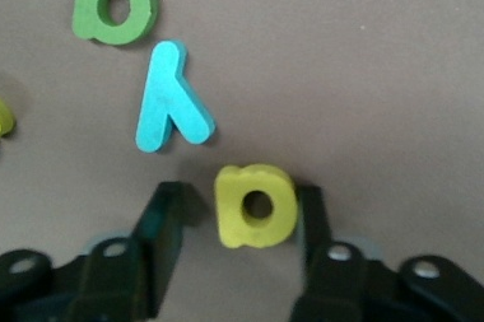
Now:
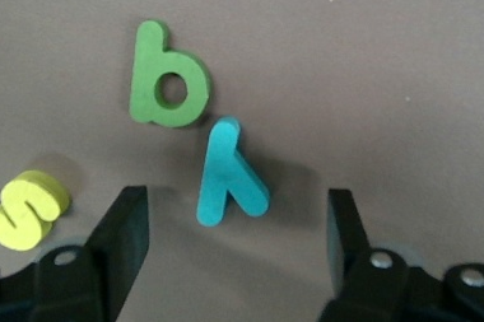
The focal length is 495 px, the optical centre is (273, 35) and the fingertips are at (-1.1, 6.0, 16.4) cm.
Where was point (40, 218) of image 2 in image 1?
out of view
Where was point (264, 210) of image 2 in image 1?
[205, 138]
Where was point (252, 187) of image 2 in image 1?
[194, 112]
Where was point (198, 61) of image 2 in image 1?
out of view
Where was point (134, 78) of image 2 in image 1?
out of view
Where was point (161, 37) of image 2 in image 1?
out of view
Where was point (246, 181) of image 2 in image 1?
[188, 106]
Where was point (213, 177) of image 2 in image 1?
[153, 100]
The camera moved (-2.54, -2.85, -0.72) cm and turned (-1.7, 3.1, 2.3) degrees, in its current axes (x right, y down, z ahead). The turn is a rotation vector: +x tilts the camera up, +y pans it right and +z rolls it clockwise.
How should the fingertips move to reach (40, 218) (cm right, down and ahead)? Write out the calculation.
In image 1: out of view, so can't triangulate
Depth by eye ~ 16.0 cm
Right of the camera = (x - centre x) * depth / focal length = (40 - 273) * 16.0 / 495 = -7.5 cm
Down from the camera = (y - centre y) * depth / focal length = (218 - 35) * 16.0 / 495 = 5.9 cm
From the fingertips = (right, down, depth) - fingertips = (-7.5, 5.9, 16.0) - (-1.1, 6.0, 16.4) = (-6.4, -0.1, -0.4) cm
Is that point where the fingertips would close? no
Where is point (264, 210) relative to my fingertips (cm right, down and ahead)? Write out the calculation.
In image 1: (205, 138)
Lens distortion: small
With the camera's turn undone = (205, 138) rotated by (1.7, -3.1, -2.3) degrees = (182, 127)
Disparity in y = 127 - 210 = -83 px
Pixels from centre = 127 - 35 = 92 px
Depth = (focal length * move down - pixels from centre * move ahead) / disparity = (495 * (-2.85) - 92 * (-0.72)) / (-83) = (-1410.75 - (-66.24)) / (-83) = -1344.51 / (-83) = 16.2 cm
Right of the camera = (x - centre x) * depth / focal length = (264 - 273) * 16.2 / 495 = -0.3 cm
Down from the camera = (y - centre y) * depth / focal length = (210 - 35) * 16.2 / 495 = 5.7 cm
From the fingertips = (right, down, depth) - fingertips = (-0.3, 5.7, 16.2) - (-1.1, 6.0, 16.4) = (0.8, -0.3, -0.2) cm
Is that point where the fingertips would close? yes
